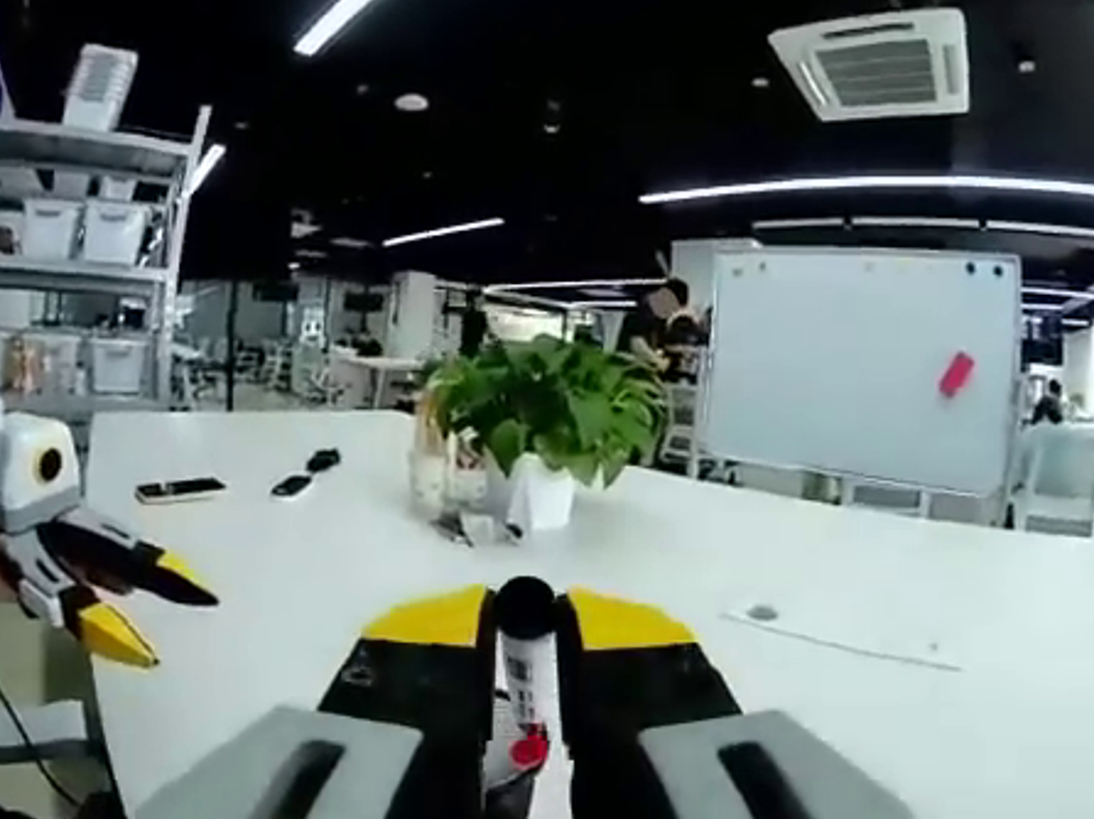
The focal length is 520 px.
Which is farther from the spot the photo was taken from, the plant at (570, 403) or the whiteboard at (837, 342)?
The whiteboard
Could you tell me how long the plant at (570, 403) is in the real world?
Approximately 37.9 centimetres
Could you tell me how far apart the plant at (570, 403) and the whiteboard at (837, 342) really are?
Approximately 90.3 centimetres
